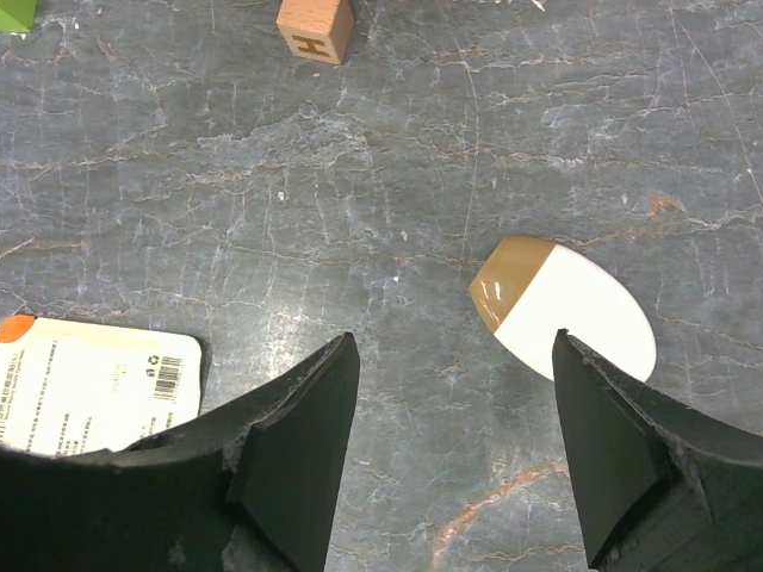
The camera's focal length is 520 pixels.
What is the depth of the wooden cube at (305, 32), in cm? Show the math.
Actual span ≈ 3.7 cm
Opposite edges: (280, 32), (349, 32)
Apparent span = 349 − 280 = 69 px
Distance = focal length × actual span / apparent span = 520 × 3.7 / 69 = 27.9 cm
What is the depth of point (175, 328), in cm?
27.7
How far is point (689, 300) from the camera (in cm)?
27.6
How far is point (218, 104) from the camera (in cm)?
29.5
